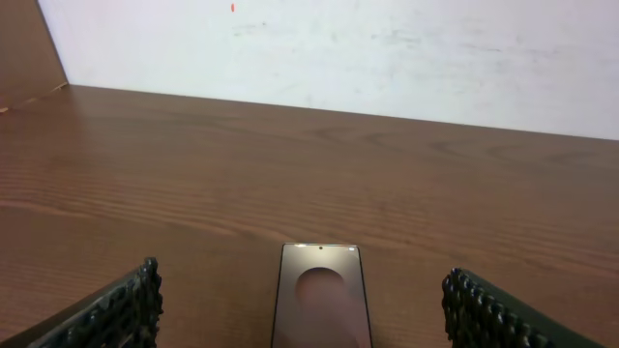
**Which is nearer to the camera, would you say: point (125, 109) or point (413, 308)? Use a full sentence.**
Between point (125, 109) and point (413, 308), the one closer to the camera is point (413, 308).

**Which is nearer to the camera, would you say: point (173, 170) or point (280, 259)? Use a full sentence.**
Between point (173, 170) and point (280, 259), the one closer to the camera is point (280, 259).

**Which is nearer to the camera, would you say: point (187, 32) or point (242, 231)? Use a full sentence.**
Between point (187, 32) and point (242, 231), the one closer to the camera is point (242, 231).

